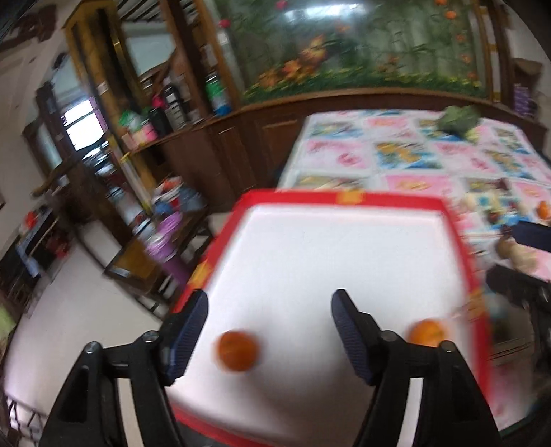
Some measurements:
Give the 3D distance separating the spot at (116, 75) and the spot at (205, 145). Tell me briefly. I'd say 122.2 centimeters.
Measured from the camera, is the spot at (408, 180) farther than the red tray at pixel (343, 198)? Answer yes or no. yes
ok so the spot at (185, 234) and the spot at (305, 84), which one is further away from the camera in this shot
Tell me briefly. Looks like the spot at (305, 84).
